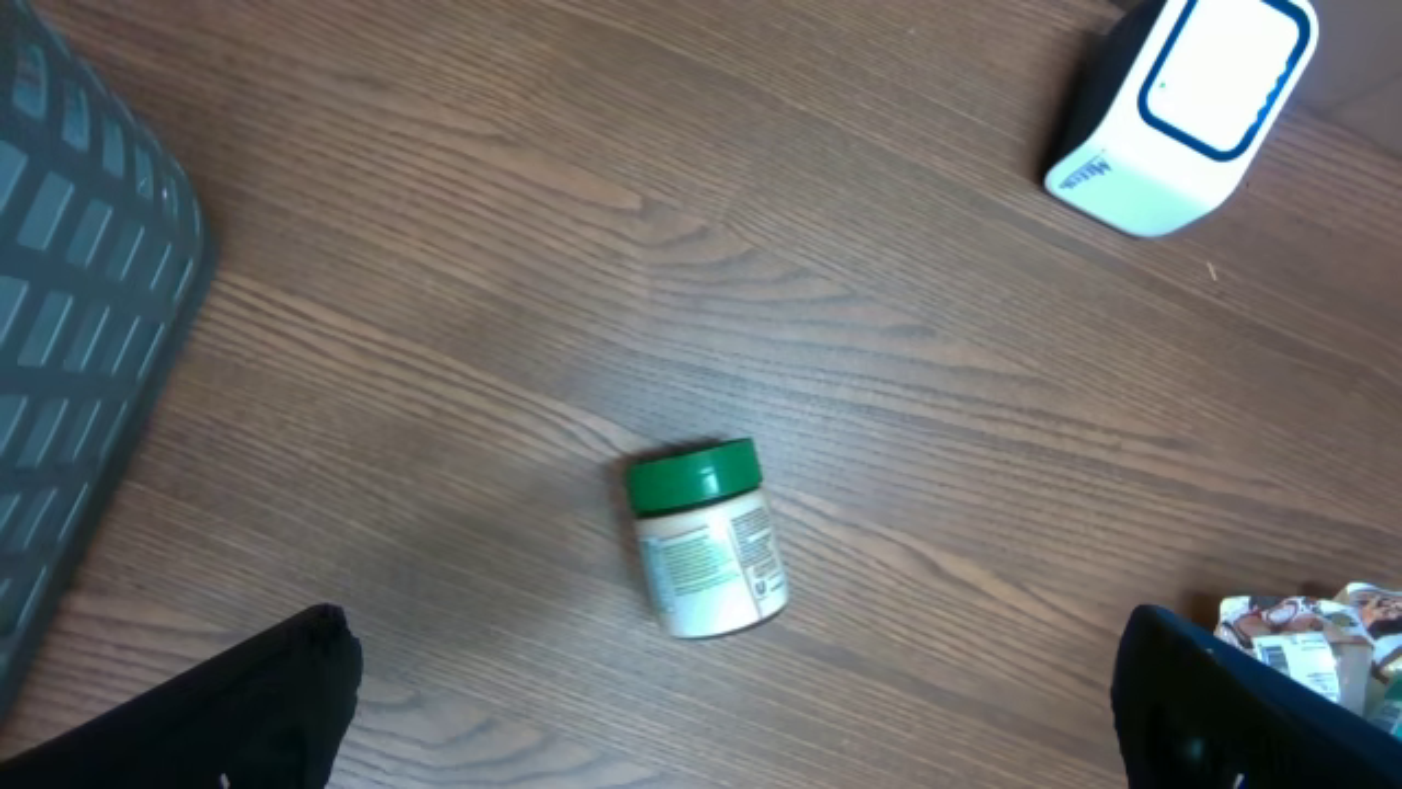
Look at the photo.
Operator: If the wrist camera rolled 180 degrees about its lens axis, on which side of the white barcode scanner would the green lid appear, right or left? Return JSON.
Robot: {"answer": "right"}
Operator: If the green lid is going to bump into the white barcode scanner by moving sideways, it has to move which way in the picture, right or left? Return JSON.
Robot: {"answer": "right"}
